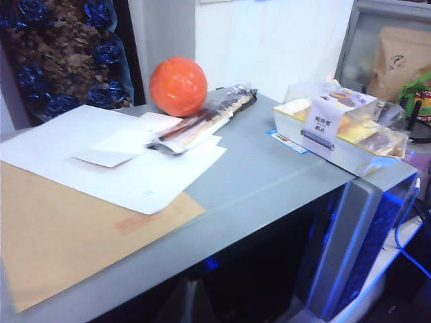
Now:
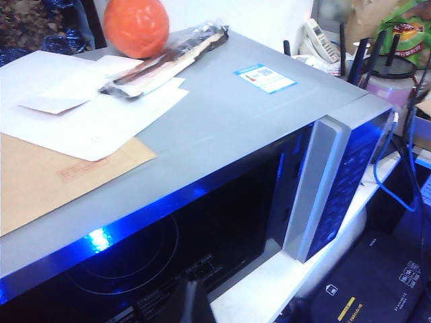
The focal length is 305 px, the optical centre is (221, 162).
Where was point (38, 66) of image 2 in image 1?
[87, 117]
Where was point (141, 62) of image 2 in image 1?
[181, 120]
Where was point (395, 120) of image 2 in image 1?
[417, 186]
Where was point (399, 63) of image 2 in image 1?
[420, 128]
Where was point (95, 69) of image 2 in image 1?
[139, 125]
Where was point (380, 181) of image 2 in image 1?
[401, 246]
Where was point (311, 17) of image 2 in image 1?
[334, 78]
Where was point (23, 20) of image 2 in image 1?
[74, 71]
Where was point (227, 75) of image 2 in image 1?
[258, 137]
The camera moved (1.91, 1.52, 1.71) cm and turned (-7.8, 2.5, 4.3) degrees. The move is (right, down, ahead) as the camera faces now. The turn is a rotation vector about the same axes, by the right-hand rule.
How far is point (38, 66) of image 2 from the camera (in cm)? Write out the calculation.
In image 1: (87, 117)
Lens distortion: small
With the camera's turn undone = (87, 117) rotated by (7.8, -2.5, -4.3) degrees = (62, 83)
Shift in x = 62 − 38 = 24 px
Pixels from centre = 62 − 221 = -159 px
Depth = (focal length × move right − pixels from centre × move ahead) ÷ shift = (305 × 1.91 − (-159) × 1.71) ÷ 24 = (582.55 − (-271.89)) ÷ 24 = 854.44 ÷ 24 = 35.6 cm
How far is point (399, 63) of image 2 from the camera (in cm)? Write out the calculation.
In image 1: (420, 128)
Lens distortion: small
With the camera's turn undone = (420, 128) rotated by (7.8, -2.5, -4.3) degrees = (402, 72)
Shift in y = 72 − 63 = 9 px, too small to triangulate
Depth by eye ≈ 80.7 cm
